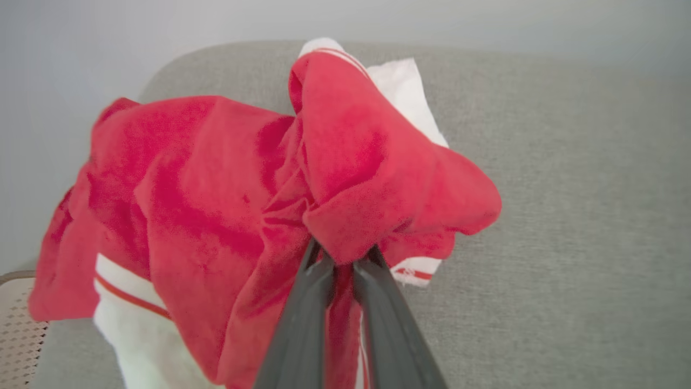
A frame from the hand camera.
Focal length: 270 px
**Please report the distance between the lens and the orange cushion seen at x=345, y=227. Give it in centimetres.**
orange cushion not found

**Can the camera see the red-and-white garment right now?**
yes

